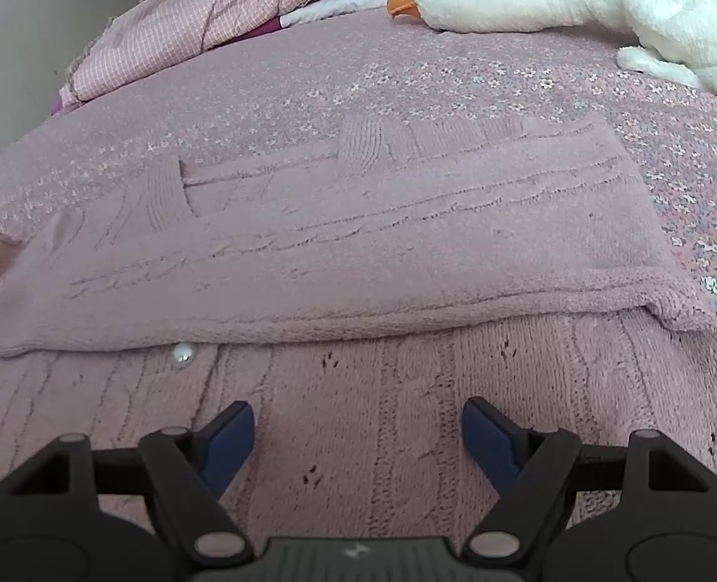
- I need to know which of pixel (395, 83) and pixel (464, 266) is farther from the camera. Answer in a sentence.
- Pixel (395, 83), it's more distant.
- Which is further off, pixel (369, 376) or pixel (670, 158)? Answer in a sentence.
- Pixel (670, 158) is the more distant one.
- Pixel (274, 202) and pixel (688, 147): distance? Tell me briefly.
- ~27.8 centimetres
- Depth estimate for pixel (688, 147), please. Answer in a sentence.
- The camera is 24.4 centimetres from pixel (688, 147).
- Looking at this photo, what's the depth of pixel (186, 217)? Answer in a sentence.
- I'd say 30.9 centimetres.
